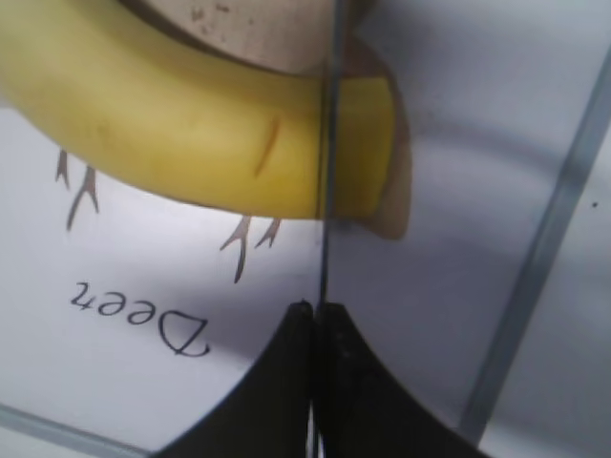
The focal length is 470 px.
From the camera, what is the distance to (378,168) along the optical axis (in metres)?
0.107

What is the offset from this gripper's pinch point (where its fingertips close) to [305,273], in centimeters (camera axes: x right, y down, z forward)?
(-0.3, -1.5, 1.9)

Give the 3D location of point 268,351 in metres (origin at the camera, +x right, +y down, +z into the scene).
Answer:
(-0.008, 0.027, 0.092)

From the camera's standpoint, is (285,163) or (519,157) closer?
(285,163)

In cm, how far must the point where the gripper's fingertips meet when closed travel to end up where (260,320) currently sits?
2.9

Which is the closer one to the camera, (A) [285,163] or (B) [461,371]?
(A) [285,163]

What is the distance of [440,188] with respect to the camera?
0.437ft

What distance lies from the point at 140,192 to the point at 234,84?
0.160ft

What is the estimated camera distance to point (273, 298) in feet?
0.464

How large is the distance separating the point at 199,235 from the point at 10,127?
0.196ft

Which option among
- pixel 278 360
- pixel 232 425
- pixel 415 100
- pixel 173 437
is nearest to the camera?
pixel 232 425

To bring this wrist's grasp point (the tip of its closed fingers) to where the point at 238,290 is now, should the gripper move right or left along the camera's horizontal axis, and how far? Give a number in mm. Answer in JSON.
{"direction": "left", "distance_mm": 23}

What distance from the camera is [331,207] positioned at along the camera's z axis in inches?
4.44

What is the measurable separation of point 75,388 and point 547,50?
17.1 cm

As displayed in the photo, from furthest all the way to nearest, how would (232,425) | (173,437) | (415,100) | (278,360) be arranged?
(173,437)
(415,100)
(278,360)
(232,425)

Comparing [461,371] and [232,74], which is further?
[461,371]

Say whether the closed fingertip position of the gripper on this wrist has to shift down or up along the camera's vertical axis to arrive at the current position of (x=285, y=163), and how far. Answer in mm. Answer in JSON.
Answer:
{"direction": "up", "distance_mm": 44}

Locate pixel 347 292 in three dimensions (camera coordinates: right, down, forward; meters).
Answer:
(0.012, 0.023, 0.141)

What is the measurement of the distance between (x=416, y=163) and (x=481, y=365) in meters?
0.067

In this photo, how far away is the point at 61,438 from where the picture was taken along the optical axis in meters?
0.154

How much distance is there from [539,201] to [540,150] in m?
0.015

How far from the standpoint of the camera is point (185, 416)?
0.494 feet

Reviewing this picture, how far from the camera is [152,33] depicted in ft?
0.356

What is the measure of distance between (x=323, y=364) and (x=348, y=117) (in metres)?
0.054

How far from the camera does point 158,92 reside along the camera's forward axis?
0.102 metres

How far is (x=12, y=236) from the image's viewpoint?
139mm

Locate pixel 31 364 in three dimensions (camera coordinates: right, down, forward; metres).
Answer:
(-0.087, 0.047, 0.148)
